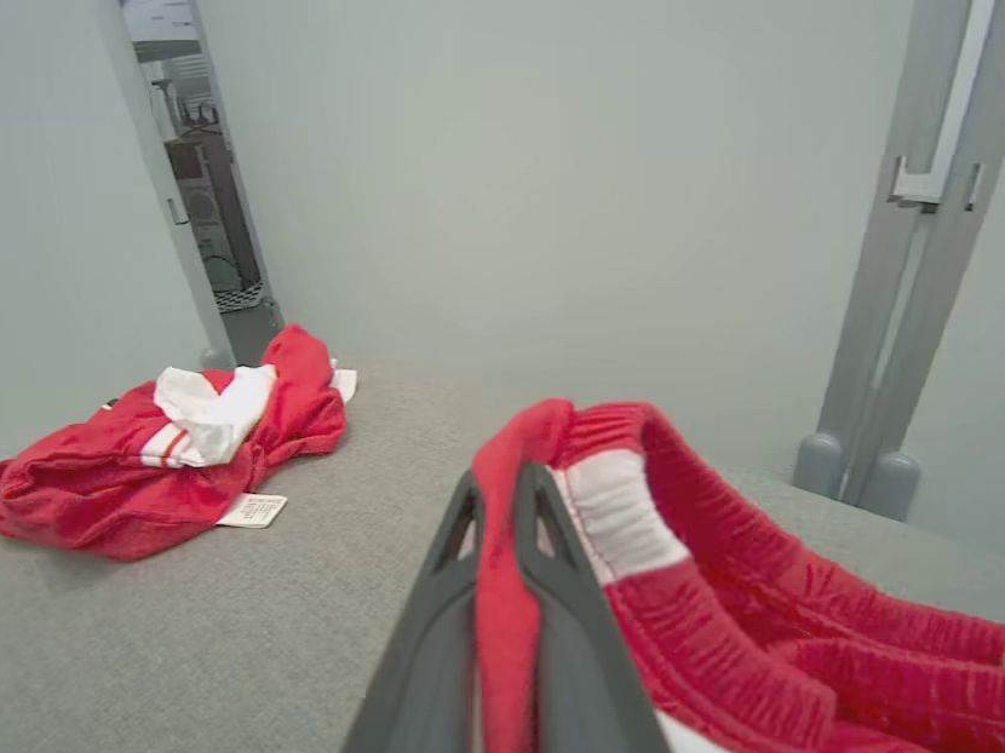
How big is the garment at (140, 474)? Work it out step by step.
Actual span: about 20.7 cm
Opposite edges: (17, 538), (332, 375)
Span in pixels = sqrt((332 - 17)^2 + (538 - 375)^2) = 355 px
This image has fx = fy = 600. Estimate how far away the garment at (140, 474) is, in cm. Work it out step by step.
Distance = focal length * actual span / span in pixels = 600 * 20.7 / 355 = 35.0 cm
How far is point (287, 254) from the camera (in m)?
1.06
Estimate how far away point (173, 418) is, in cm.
36.4
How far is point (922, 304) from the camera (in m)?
0.50
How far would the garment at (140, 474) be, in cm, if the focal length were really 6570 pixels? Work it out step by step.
Distance = focal length * actual span / span in pixels = 6570 * 20.7 / 355 = 383.1 cm
